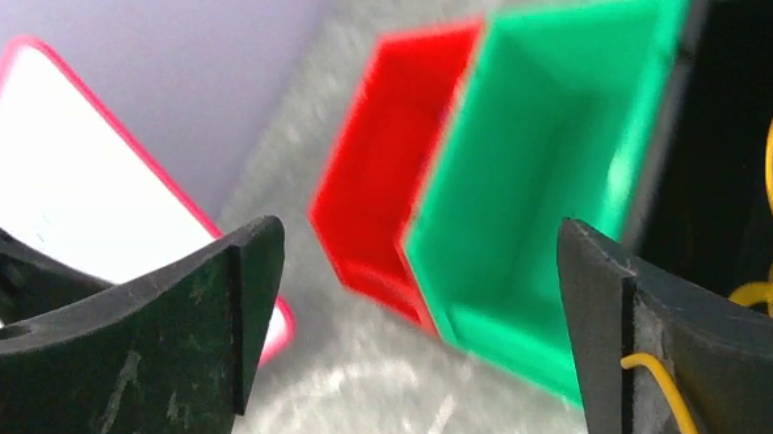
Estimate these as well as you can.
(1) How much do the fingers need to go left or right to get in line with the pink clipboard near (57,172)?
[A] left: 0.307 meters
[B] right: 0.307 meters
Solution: A
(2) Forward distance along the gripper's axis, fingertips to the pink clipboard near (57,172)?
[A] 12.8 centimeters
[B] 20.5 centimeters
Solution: B
